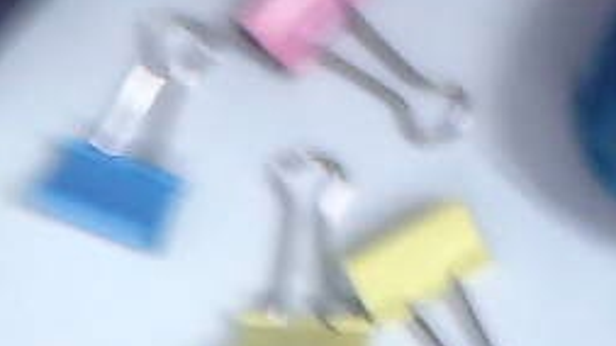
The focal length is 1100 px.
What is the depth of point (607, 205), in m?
0.217
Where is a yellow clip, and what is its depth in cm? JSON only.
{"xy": [412, 266], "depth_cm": 21.0}
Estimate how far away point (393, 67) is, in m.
0.225
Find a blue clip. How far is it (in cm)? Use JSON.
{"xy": [103, 183], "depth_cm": 21.7}
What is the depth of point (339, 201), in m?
0.220
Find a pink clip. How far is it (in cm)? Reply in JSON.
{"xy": [303, 1], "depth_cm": 22.2}
